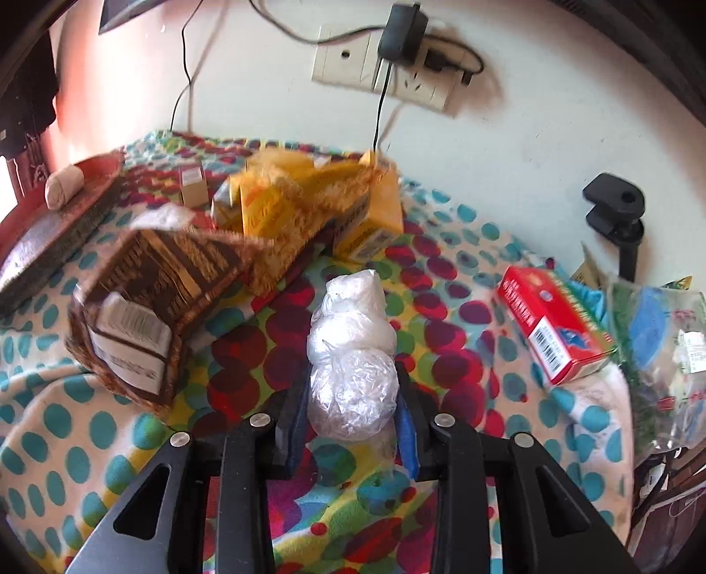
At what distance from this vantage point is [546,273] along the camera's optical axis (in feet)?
0.695

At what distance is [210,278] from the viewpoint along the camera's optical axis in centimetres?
12.3

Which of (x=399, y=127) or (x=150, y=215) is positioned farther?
(x=399, y=127)

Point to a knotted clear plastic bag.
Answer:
[351, 353]

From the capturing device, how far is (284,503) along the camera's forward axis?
103 mm

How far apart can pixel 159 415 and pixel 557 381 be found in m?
0.236

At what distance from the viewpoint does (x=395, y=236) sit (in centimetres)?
18.7

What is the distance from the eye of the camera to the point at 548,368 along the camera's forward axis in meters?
0.158

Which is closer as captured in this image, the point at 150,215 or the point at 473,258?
the point at 150,215

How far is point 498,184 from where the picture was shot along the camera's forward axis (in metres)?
0.276

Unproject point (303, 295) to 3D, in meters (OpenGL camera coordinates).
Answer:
(-0.035, 0.004, -0.190)

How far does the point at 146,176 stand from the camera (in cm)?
26.9

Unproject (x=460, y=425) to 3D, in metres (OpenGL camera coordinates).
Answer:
(0.034, -0.039, -0.074)

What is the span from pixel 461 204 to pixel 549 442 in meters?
0.278

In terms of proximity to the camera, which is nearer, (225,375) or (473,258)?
(225,375)

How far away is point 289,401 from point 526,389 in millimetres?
177

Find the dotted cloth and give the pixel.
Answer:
(66,424)

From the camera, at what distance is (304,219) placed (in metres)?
0.167

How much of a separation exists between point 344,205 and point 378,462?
15.2 centimetres
